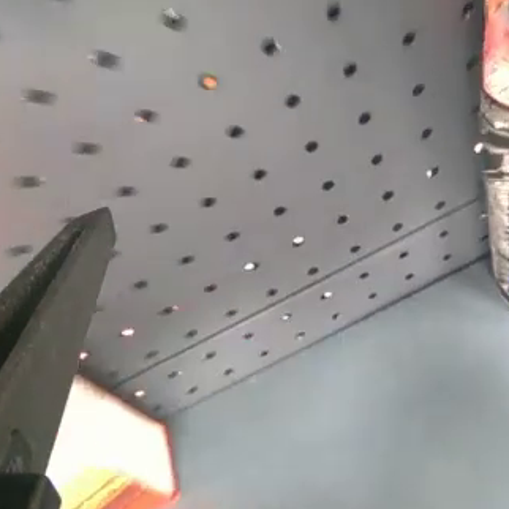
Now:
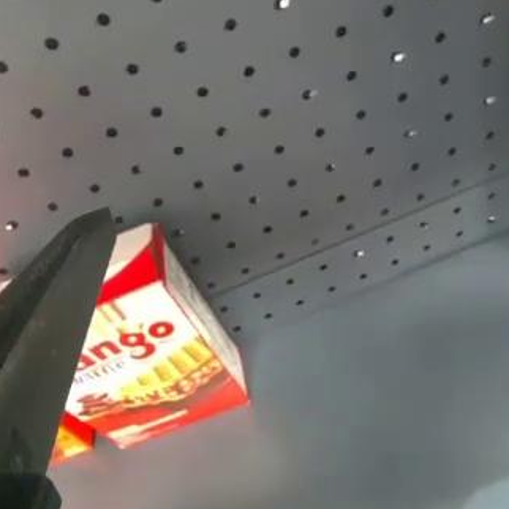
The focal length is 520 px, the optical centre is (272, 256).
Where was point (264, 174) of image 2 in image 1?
[149, 256]
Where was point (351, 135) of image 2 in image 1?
[254, 197]
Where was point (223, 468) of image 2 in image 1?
out of view
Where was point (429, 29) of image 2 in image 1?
[334, 62]
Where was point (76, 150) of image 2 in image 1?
out of view
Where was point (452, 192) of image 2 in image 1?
[396, 237]
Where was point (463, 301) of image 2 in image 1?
[419, 359]
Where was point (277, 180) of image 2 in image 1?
[168, 260]
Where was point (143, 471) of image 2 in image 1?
out of view
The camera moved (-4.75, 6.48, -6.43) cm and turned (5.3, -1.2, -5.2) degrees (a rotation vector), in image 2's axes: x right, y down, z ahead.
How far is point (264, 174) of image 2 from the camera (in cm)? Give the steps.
In image 1: (149, 256)
Lens distortion: small
Corrected for the turn = (149, 256) rotated by (-5.3, 1.2, 5.2) degrees = (158, 293)
Shift in y = 293 - 174 = 119 px
Pixels from centre = 293 - 256 = 37 px
Depth = (focal length * move down - pixels from centre * move ahead) / shift = (520 * 6.48 - 37 * (-6.43)) / 119 = (3369.6 - (-237.91)) / 119 = 3607.51 / 119 = 30.3 cm
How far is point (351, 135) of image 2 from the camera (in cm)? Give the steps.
In image 1: (254, 197)
Lens distortion: small
Corrected for the turn = (254, 197) rotated by (-5.3, 1.2, 5.2) degrees = (268, 244)
Shift in y = 244 - 135 = 109 px
Pixels from centre = 244 - 256 = -12 px
Depth = (focal length * move down - pixels from centre * move ahead) / shift = (520 * 6.48 - (-12) * (-6.43)) / 109 = (3369.6 - 77.16) / 109 = 3292.44 / 109 = 30.2 cm
